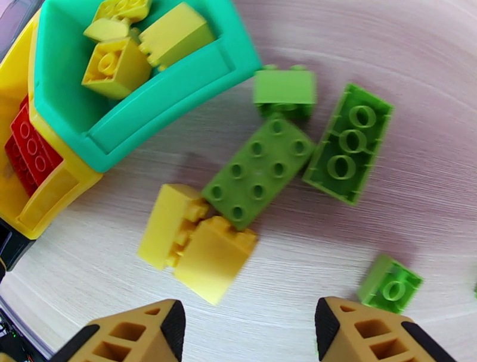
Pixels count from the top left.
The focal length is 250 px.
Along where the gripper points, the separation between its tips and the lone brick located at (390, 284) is 2.5 cm.
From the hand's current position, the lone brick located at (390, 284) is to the right.
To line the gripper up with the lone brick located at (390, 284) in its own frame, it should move 8.5 cm right and 2.3 cm down.
